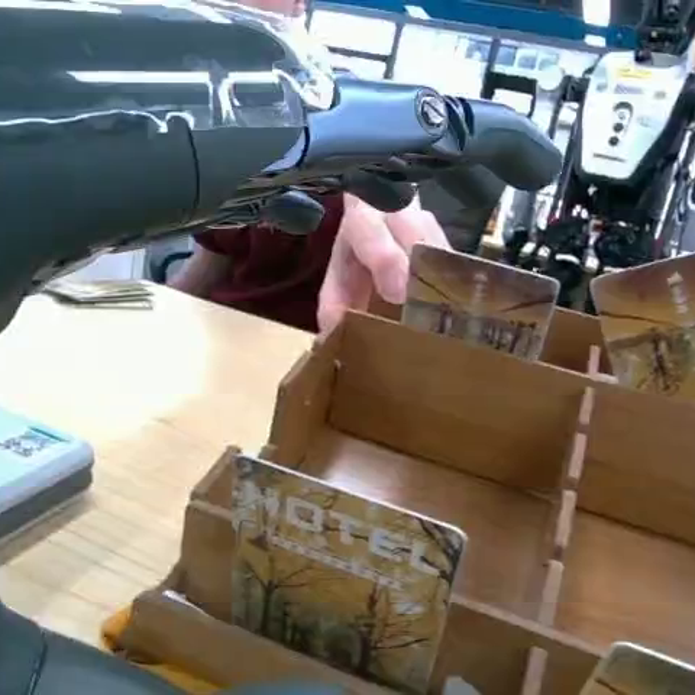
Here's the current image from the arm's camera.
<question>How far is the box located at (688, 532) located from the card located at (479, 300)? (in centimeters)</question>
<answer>around 12.3 cm</answer>
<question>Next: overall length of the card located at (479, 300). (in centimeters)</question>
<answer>around 5.5 cm</answer>
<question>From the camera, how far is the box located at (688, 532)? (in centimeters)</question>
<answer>around 24.3 cm</answer>
